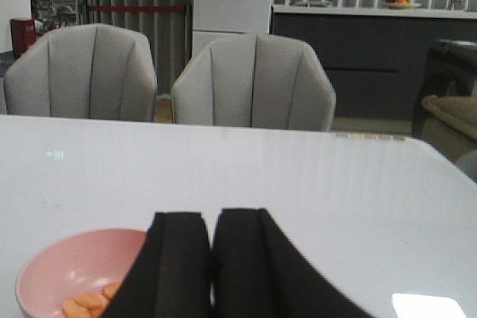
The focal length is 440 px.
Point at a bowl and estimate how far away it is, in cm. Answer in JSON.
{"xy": [91, 259], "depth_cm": 41.7}
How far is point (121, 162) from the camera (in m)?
0.738
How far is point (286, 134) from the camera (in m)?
0.903
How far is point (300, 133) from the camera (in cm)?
91.2
